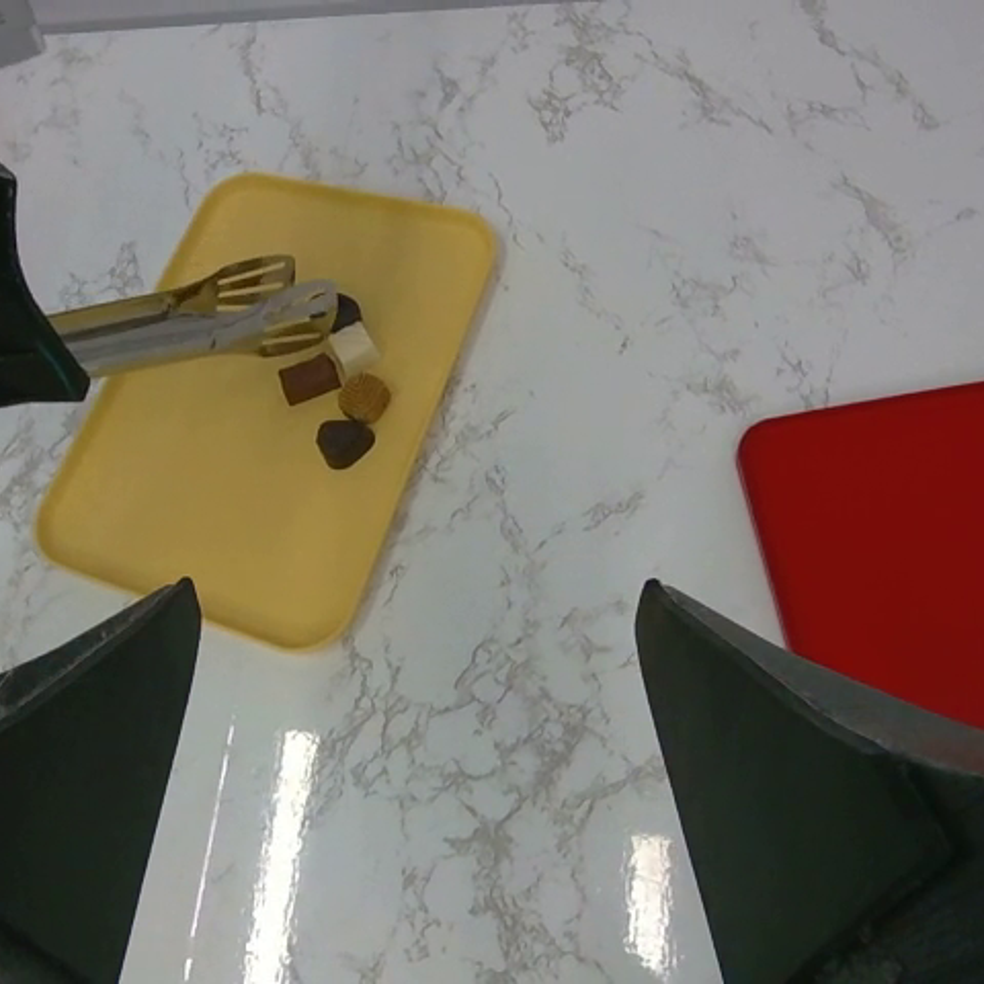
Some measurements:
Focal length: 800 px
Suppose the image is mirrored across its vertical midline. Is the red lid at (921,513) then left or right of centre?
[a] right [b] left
b

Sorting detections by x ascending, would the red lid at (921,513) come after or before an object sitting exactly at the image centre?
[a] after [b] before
a

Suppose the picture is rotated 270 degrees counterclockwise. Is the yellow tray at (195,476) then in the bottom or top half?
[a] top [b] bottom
a

